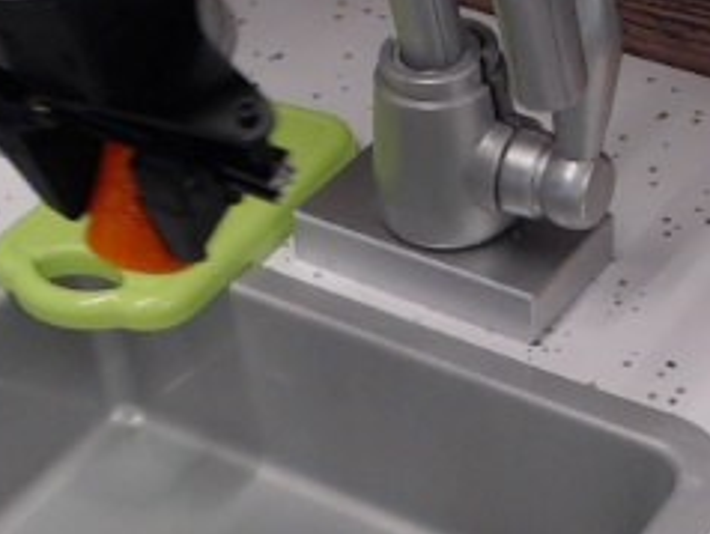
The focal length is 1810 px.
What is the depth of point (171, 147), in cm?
43.7
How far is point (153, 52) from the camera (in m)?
0.431
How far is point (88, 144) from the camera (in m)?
0.486
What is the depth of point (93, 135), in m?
0.487
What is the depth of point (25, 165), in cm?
47.3
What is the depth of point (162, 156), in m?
0.437
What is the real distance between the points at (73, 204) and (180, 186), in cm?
6.6
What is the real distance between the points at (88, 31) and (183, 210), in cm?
5.7
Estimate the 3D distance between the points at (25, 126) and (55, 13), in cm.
6.5
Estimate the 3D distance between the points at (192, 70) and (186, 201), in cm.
3.3
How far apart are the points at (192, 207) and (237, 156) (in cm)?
1.8
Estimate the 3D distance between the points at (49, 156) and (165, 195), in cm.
4.5
